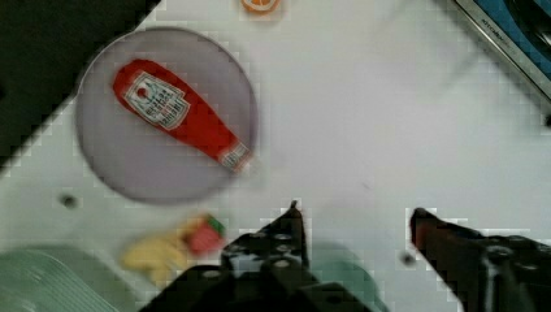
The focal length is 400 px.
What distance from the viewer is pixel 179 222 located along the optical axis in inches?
21.05

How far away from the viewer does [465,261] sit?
0.440 feet

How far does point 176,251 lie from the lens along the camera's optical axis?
0.531 meters

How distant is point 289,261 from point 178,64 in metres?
0.443

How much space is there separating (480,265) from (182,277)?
88 millimetres

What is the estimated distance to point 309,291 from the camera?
86 mm

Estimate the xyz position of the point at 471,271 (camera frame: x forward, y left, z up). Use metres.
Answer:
(0.130, -0.060, -0.038)

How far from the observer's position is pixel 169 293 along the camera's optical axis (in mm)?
97

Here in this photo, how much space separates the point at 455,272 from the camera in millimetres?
143

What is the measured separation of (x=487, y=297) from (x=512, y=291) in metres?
0.025

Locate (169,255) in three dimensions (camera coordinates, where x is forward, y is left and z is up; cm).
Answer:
(53.0, 15.0, -13.6)

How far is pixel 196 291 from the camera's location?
0.096 meters

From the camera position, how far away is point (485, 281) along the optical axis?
0.398 feet

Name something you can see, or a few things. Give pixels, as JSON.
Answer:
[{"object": "red ketchup bottle", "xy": [179, 116]}]

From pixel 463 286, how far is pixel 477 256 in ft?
0.055
